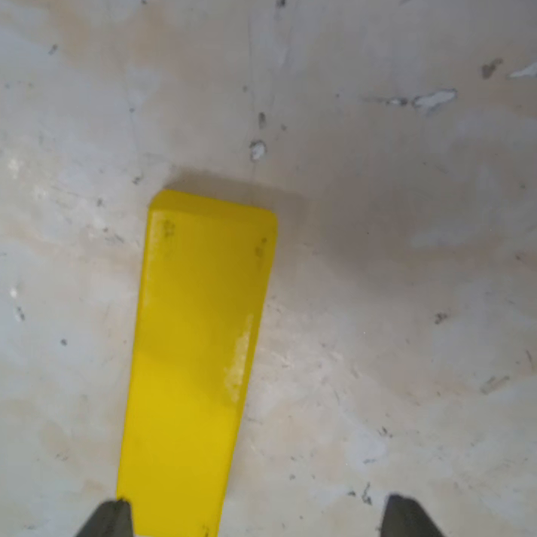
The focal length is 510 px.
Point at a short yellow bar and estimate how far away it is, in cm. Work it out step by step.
Location: (209, 240)
Edge pixels: (132, 358), (247, 378)
Size in pixels = √((247 − 132)² + (378 − 358)²) = 117 px
Actual size ≈ 2.8 cm
Depth = focal length × actual size / size in pixels = 510 × 2.8 / 117 = 12.2 cm
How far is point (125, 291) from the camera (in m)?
0.133
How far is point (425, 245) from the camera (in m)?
0.129
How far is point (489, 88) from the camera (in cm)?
11.7
